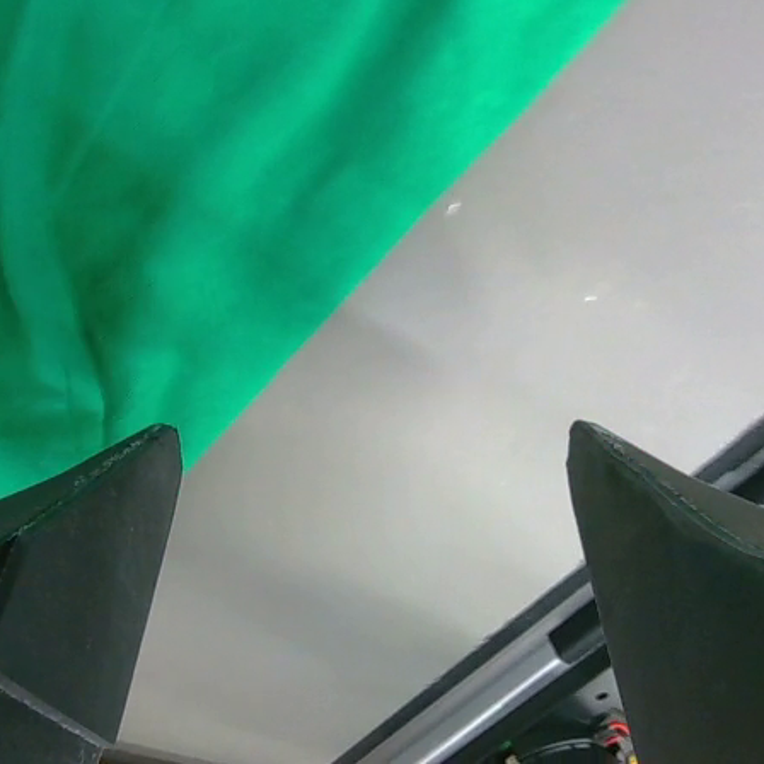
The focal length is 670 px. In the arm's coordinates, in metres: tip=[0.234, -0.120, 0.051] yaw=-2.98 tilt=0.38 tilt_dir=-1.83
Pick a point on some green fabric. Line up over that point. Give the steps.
Green fabric: pixel (109, 167)
Going straight down, the gripper lands at: (348, 353)
Error right in the image ≈ -0.051 m
Error up in the image ≈ 0.056 m
Image right, in the arm's axes = (cos(yaw), sin(yaw)) = (cos(-2.98), sin(-2.98)) = (-0.987, -0.161)
Image up, in the arm's axes = (-sin(yaw), cos(yaw)) = (0.161, -0.987)
Move = error right × image right + error up × image up = -0.051 × (-0.987, -0.161) + 0.056 × (0.161, -0.987) = (0.059, -0.047) m
Goal = tip + move = (0.234, -0.120) + (0.059, -0.047) = (0.293, -0.167) m
Length of the move = √(0.059² + (-0.047)²) = 0.075 m
Already lined up (within 0.02 m)? 0.075 ≥ 0.02, so no
